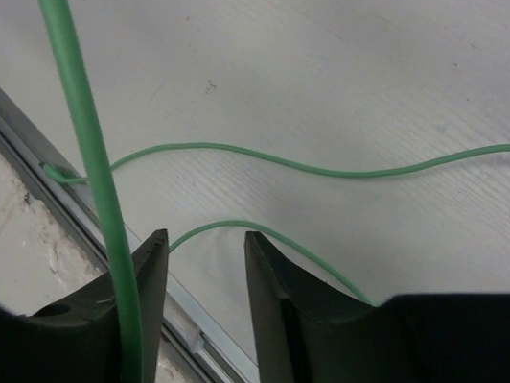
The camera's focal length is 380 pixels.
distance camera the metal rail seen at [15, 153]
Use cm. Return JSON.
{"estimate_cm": 32.6}
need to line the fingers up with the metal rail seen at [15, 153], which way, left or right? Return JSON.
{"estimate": "left"}
